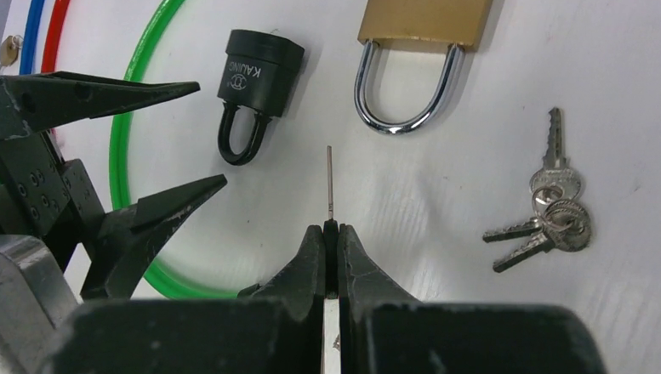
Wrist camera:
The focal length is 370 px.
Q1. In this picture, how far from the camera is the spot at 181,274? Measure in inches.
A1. 11.3

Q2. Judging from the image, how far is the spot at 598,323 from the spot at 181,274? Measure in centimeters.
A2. 26.7

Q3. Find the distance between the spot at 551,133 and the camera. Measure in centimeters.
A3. 16.1

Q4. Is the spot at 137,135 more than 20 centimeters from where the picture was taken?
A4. yes

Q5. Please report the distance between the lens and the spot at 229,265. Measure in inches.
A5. 10.3

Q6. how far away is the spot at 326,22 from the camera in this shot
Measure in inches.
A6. 9.4

